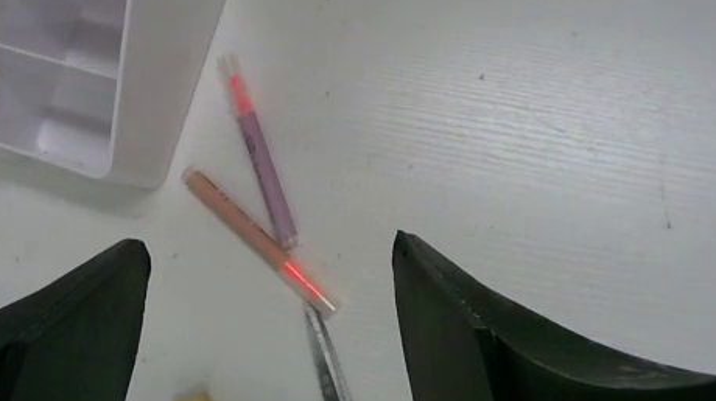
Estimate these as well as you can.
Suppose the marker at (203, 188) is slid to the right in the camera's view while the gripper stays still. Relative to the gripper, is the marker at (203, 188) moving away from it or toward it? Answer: toward it
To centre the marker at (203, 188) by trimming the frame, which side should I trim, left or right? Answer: right
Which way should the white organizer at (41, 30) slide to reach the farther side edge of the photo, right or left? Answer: right
